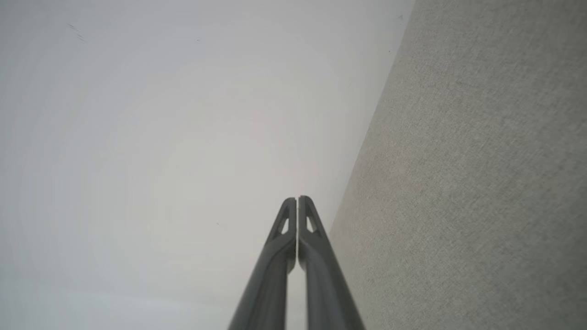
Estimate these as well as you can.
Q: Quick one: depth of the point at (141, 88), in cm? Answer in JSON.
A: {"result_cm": 47.2}
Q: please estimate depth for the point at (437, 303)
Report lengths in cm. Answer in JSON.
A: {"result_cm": 18.1}
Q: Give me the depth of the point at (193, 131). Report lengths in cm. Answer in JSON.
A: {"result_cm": 52.6}
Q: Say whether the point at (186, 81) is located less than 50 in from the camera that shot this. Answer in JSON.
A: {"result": true}
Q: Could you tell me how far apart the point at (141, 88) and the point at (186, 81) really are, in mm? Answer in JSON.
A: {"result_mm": 97}
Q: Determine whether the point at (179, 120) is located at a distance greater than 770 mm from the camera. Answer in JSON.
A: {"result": false}
